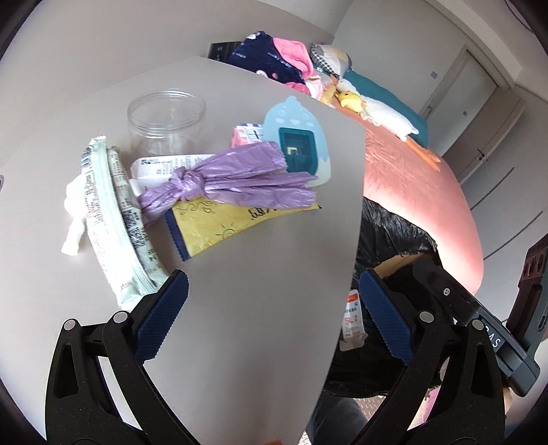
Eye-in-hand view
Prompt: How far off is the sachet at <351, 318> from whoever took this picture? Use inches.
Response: Approx. 17.8 in.

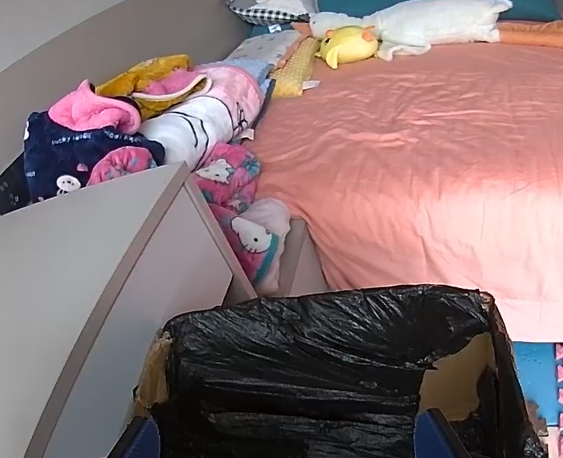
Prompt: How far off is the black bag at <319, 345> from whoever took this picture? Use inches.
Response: Approx. 14.6 in.

